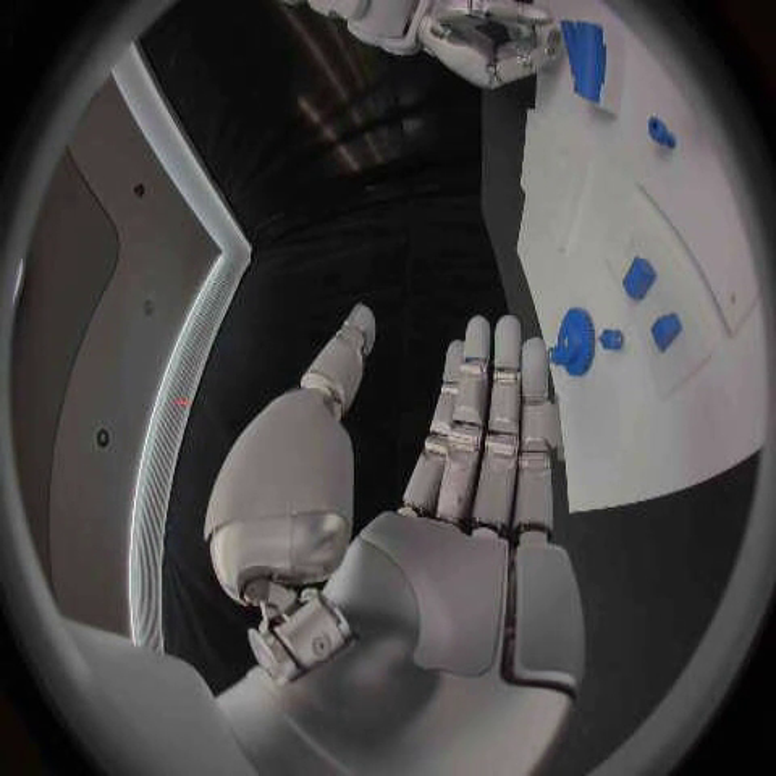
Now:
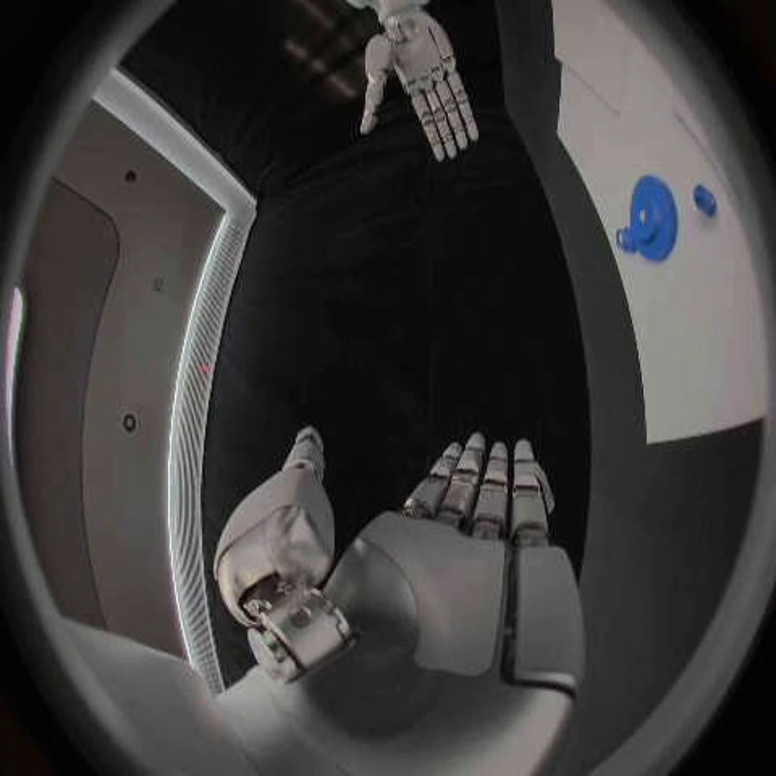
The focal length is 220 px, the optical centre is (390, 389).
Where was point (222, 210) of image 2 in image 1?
[218, 251]
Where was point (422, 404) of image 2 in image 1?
[390, 474]
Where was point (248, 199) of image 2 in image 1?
[244, 246]
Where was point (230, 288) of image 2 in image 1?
[217, 329]
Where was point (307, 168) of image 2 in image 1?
[303, 230]
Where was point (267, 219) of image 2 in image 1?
[260, 269]
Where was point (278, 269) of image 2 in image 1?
[265, 323]
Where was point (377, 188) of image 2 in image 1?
[364, 265]
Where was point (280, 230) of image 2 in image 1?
[271, 284]
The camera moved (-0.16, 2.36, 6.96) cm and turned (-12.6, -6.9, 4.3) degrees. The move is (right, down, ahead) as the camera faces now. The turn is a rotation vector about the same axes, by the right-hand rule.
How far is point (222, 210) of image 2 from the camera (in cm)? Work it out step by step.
In image 1: (218, 251)
Lens distortion: too large to triangulate
Depth ≈ 106.5 cm
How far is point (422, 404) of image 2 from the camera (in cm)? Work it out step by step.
In image 1: (390, 474)
Lens distortion: too large to triangulate
Depth ≈ 66.7 cm
